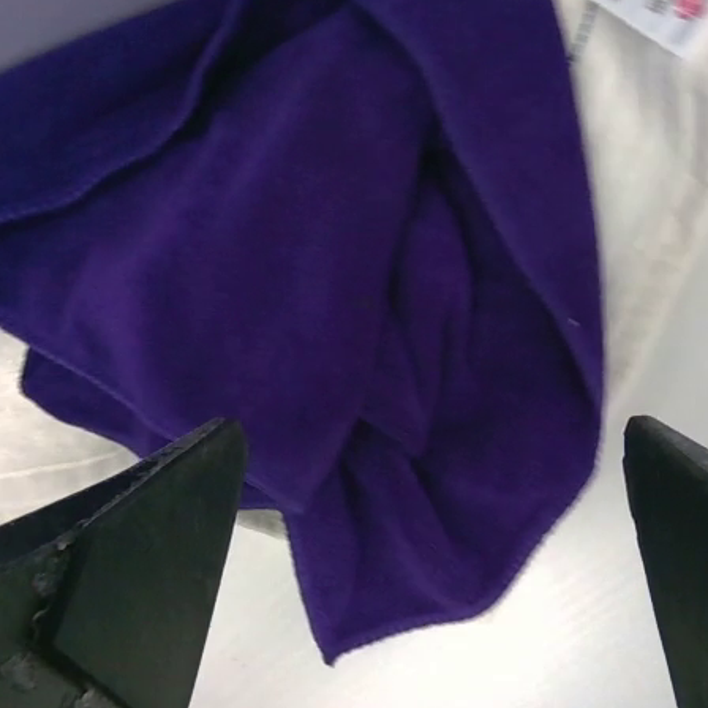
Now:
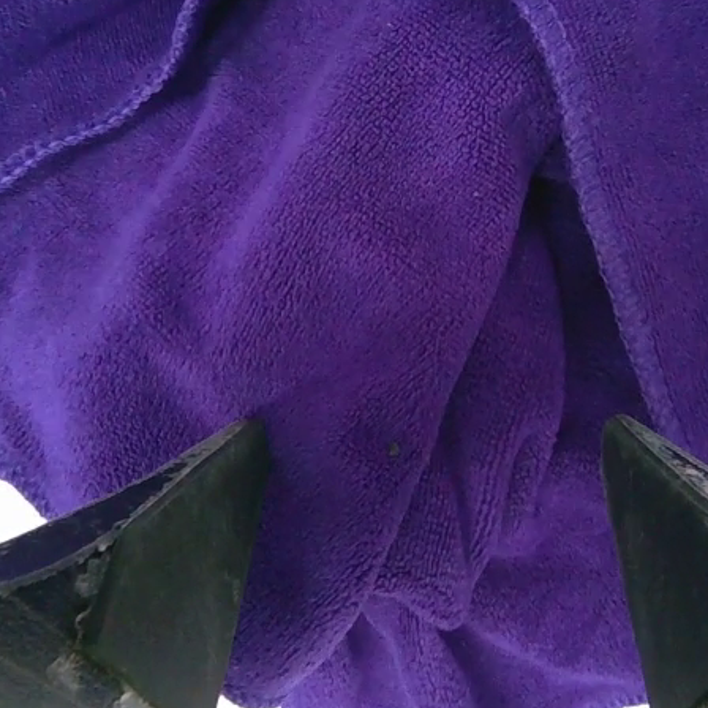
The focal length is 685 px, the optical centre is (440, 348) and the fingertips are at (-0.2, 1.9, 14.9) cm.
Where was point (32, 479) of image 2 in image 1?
[109, 374]
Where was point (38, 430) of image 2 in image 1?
[107, 338]
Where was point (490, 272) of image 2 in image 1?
[399, 209]
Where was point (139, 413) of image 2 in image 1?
[173, 319]
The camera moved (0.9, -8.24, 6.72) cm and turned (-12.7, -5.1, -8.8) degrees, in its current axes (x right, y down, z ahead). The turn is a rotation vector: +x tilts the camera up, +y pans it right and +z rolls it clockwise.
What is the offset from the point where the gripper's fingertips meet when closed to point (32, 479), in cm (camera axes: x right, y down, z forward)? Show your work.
Match in image 1: (109, 374)
Lens distortion: small
With the camera's turn undone = (109, 374) rotated by (12.7, 5.1, 8.8) degrees = (186, 177)
Disparity in y = 177 − 479 = -302 px
Pixels from centre = 177 − 348 = -171 px
Depth = (focal length × move down − pixels from centre × move ahead) ÷ disparity = (685 × (-8.24) − (-171) × 6.72) ÷ (-302) = (-5644.4 − (-1149.12)) ÷ (-302) = -4495.28 ÷ (-302) = 14.9 cm
Right of the camera = (x − centre x) × depth ÷ focal length = (32 − 440) × 14.9 ÷ 685 = -8.9 cm
Down from the camera = (y − centre y) × depth ÷ focal length = (479 − 348) × 14.9 ÷ 685 = 2.8 cm
Offset = (right, down, depth) − fingertips = (-8.9, 2.8, 14.9) − (-0.2, 1.9, 14.9) = (-8.7, 0.9, 0.0) cm
Between the fingers? no
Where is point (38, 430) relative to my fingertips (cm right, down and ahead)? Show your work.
Match in image 1: (107, 338)
Lens distortion: small
With the camera's turn undone = (107, 338) rotated by (12.7, 5.1, 8.8) degrees = (186, 140)
Disparity in y = 140 − 430 = -290 px
Pixels from centre = 140 − 348 = -208 px
Depth = (focal length × move down − pixels from centre × move ahead) ÷ disparity = (685 × (-8.24) − (-208) × 6.72) ÷ (-290) = (-5644.4 − (-1397.76)) ÷ (-290) = -4246.64 ÷ (-290) = 14.6 cm
Right of the camera = (x − centre x) × depth ÷ focal length = (38 − 440) × 14.6 ÷ 685 = -8.6 cm
Down from the camera = (y − centre y) × depth ÷ focal length = (430 − 348) × 14.6 ÷ 685 = 1.7 cm
Offset = (right, down, depth) − fingertips = (-8.6, 1.7, 14.6) − (-0.2, 1.9, 14.9) = (-8.4, -0.2, -0.3) cm
Between the fingers? no
